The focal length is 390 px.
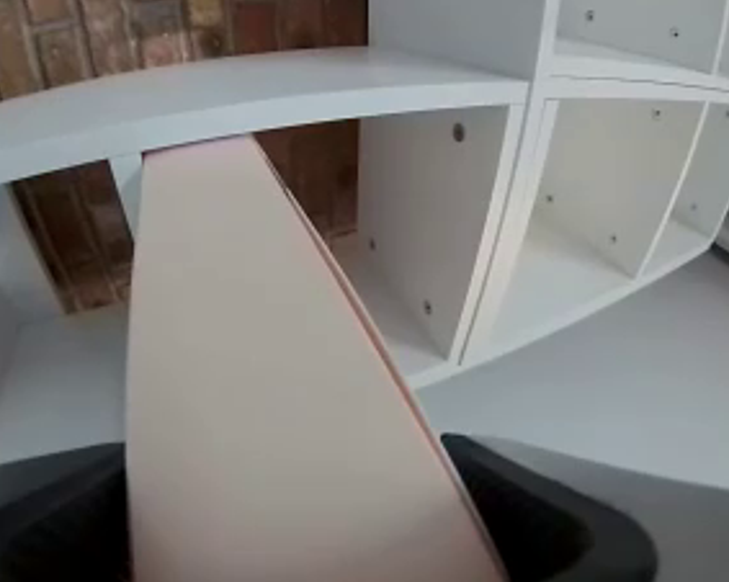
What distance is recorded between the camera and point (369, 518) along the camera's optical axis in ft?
0.227

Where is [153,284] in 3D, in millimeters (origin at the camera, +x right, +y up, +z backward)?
(-60, 1, -101)

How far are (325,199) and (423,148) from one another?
257 millimetres

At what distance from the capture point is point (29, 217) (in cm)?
37.5

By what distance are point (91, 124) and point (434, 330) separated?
34.2 centimetres

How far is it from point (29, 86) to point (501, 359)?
2.989 ft

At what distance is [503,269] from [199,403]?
297mm

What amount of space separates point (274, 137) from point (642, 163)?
0.481 meters

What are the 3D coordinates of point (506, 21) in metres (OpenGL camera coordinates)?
(0.101, 0.177, -0.224)

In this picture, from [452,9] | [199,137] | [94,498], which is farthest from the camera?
[452,9]

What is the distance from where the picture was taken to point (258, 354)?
0.093m

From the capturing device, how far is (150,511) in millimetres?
65

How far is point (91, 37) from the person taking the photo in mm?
300

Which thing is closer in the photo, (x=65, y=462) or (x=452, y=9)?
(x=65, y=462)

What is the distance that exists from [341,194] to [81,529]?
54.5cm

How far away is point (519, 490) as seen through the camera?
0.072m

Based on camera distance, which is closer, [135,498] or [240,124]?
[135,498]

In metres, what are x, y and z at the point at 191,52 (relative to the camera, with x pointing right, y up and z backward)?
(-0.188, 0.269, -0.362)

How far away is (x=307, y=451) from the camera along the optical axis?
0.254 ft

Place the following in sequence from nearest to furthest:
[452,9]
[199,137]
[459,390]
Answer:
[199,137]
[452,9]
[459,390]

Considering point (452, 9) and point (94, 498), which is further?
point (452, 9)

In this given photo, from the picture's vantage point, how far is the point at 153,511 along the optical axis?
6.5 cm

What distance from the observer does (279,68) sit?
243mm
